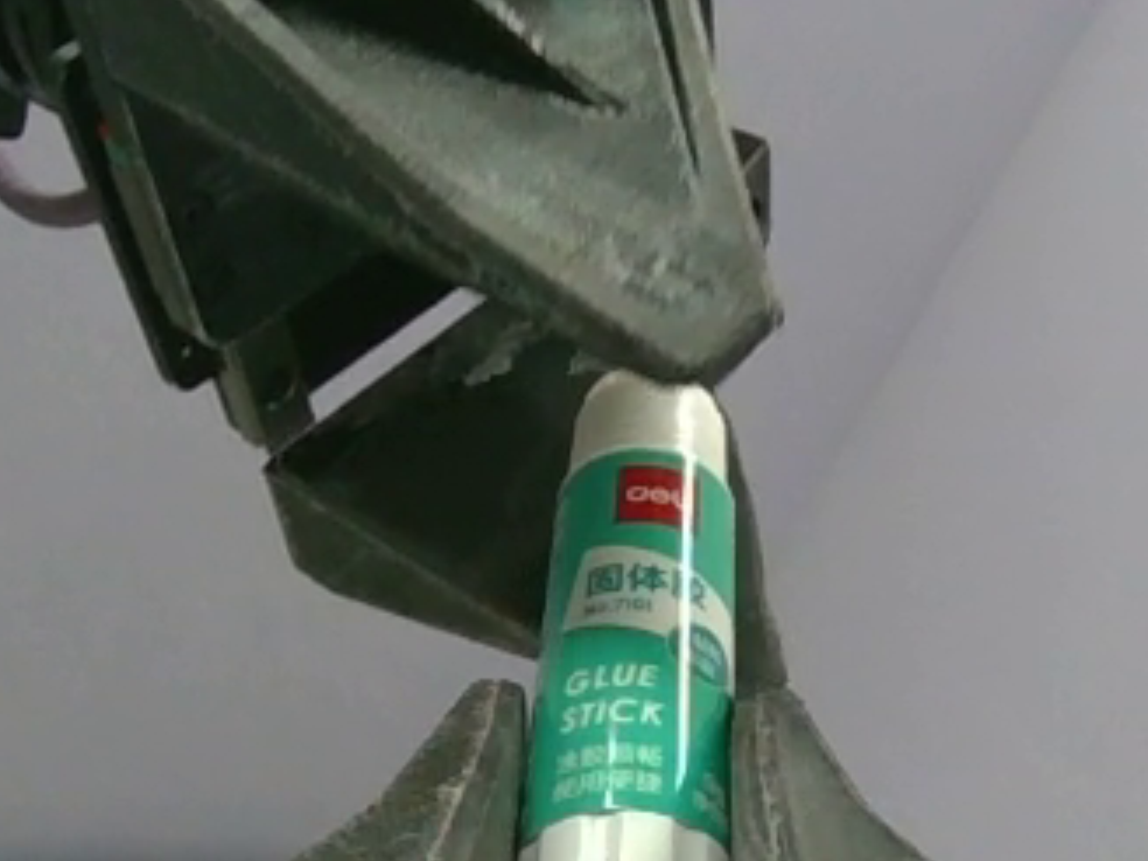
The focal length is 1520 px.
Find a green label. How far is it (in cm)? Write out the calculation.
Position in the image: (638, 607)
Edge pixels: (542, 645), (731, 651)
Apparent size = √((731 - 542)² + (651 - 645)²) = 189 px
Real size ≈ 1.8 cm
Depth = focal length × real size / apparent size = 1520 × 1.8 / 189 = 14.5 cm
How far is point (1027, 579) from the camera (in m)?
0.874
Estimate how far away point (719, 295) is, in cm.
13.4
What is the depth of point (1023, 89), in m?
0.906
